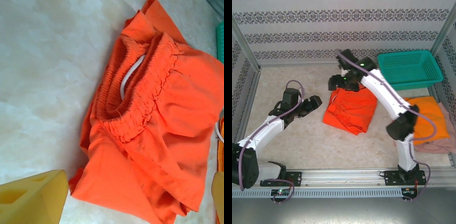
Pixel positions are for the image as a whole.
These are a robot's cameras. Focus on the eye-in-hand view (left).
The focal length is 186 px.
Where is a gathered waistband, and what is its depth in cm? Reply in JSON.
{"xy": [141, 87], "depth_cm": 24.6}
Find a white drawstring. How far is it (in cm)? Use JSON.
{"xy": [124, 82], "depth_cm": 24.3}
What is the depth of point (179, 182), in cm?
27.4
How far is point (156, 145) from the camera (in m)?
0.24
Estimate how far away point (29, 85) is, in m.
0.19
